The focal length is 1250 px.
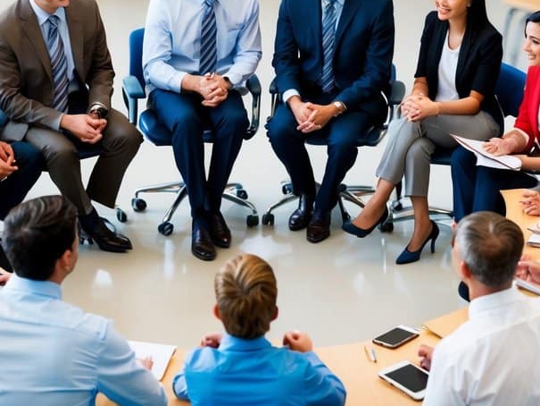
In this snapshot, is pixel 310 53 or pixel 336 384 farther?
pixel 310 53

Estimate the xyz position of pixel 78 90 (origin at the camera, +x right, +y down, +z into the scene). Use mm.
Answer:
(-893, -524, 5823)

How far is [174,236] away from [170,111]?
24.6 inches

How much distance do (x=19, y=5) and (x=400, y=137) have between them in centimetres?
181

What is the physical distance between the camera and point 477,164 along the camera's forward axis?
5444 mm

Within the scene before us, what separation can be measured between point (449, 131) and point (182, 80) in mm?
1233

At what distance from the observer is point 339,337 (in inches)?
209

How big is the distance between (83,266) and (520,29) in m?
3.94

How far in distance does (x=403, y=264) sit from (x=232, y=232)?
84 centimetres

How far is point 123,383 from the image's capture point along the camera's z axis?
353 centimetres

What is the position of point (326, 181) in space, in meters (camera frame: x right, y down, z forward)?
(0.26, -0.10, 5.86)

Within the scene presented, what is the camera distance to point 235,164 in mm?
6637

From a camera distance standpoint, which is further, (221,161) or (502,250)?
(221,161)

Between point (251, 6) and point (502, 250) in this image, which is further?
point (251, 6)

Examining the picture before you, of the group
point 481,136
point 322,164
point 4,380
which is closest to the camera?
point 4,380

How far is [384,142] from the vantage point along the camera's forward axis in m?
6.96

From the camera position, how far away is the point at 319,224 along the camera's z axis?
234 inches

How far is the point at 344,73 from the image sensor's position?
589cm

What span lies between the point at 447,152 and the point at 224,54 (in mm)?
1146

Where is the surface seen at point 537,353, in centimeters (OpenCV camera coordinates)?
(74, 41, 347)

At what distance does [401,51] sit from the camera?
7926 millimetres

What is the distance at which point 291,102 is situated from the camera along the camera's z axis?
575 centimetres

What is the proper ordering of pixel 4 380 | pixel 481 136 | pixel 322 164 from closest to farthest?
pixel 4 380, pixel 481 136, pixel 322 164
